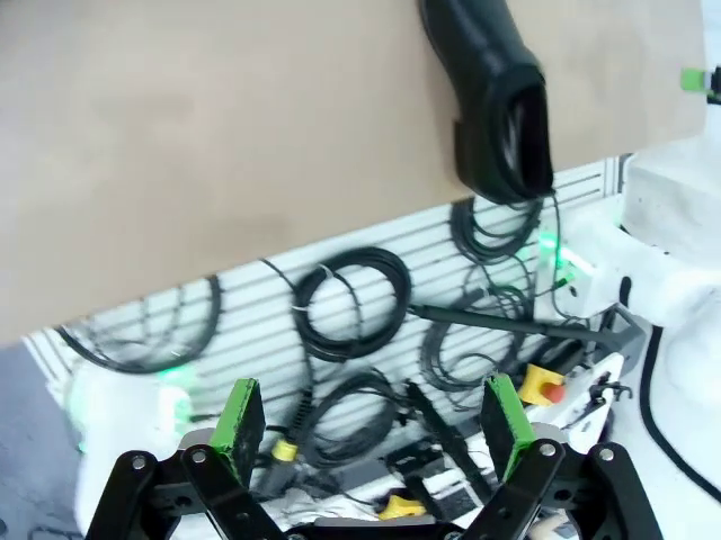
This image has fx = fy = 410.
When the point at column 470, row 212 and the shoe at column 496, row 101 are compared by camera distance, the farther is the point at column 470, row 212.
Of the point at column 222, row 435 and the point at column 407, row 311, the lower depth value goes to the point at column 222, row 435.
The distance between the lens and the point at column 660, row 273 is 50.2 centimeters.
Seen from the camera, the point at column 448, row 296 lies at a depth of 64.8 centimeters.
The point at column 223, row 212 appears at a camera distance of 33.3 centimeters.
